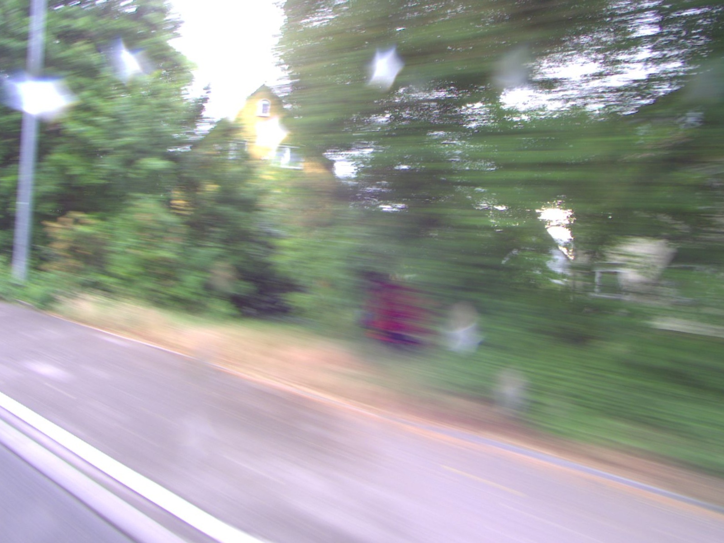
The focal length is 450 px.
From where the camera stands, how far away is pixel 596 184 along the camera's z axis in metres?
3.69

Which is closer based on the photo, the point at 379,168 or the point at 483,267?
the point at 379,168

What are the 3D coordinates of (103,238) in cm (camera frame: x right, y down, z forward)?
(-544, -66, 937)

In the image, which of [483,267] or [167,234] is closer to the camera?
[483,267]

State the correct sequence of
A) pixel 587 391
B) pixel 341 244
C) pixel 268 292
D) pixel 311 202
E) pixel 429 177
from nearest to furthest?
1. pixel 587 391
2. pixel 429 177
3. pixel 311 202
4. pixel 341 244
5. pixel 268 292

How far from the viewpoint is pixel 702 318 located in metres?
3.79

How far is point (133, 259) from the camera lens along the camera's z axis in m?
9.06

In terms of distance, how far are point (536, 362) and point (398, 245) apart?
2141 millimetres

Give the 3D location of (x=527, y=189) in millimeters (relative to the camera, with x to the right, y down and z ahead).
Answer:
(1352, -643, 3685)

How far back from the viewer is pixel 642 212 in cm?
396

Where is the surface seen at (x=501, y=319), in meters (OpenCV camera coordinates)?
(1.55, 0.52, 4.98)

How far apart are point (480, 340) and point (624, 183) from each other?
2024 mm

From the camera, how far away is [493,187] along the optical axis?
156 inches

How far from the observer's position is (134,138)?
945 cm

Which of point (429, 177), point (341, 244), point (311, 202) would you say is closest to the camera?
point (429, 177)

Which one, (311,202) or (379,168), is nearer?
(379,168)

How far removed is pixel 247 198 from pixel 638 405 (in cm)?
943

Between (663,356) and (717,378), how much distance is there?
0.45 metres

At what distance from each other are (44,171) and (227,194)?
4.22 metres

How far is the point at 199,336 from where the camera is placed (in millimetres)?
6652

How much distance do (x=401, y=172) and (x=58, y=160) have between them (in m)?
8.54

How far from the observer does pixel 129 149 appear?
31.4ft

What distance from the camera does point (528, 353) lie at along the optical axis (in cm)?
476
